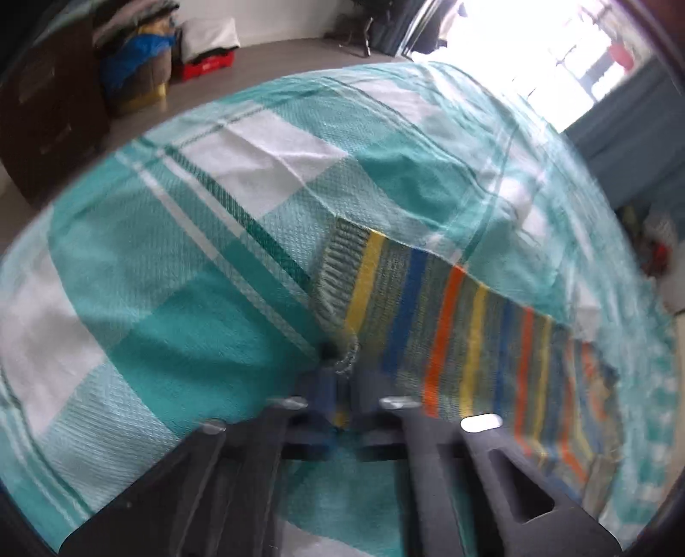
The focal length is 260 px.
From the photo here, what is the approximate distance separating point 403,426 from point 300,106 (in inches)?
7.83

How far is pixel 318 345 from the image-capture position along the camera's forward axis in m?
0.108

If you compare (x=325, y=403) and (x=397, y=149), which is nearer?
(x=325, y=403)

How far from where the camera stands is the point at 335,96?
7.00 inches

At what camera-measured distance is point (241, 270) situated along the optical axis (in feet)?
0.348

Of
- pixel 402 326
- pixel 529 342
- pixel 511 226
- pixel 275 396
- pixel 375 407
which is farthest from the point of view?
pixel 511 226

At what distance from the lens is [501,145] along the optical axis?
0.256 m

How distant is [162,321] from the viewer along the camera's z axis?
0.291ft

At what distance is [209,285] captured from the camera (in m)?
0.100

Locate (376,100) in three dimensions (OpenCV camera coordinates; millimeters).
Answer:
(33, -162, 192)

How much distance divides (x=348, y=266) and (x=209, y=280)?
62 mm

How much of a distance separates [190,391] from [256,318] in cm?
4.1

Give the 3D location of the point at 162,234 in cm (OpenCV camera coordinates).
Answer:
(-8.1, -2.3, 10.0)

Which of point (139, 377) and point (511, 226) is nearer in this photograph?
point (139, 377)

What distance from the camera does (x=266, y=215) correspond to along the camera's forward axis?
0.386ft

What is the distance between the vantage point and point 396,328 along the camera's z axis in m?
0.118

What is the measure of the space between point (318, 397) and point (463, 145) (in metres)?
0.245

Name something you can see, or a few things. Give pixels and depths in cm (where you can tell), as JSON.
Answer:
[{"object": "dark cabinet", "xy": [46, 112]}, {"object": "red crate", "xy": [205, 66]}, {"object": "bedspread", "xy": [179, 299], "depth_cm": 9.4}]
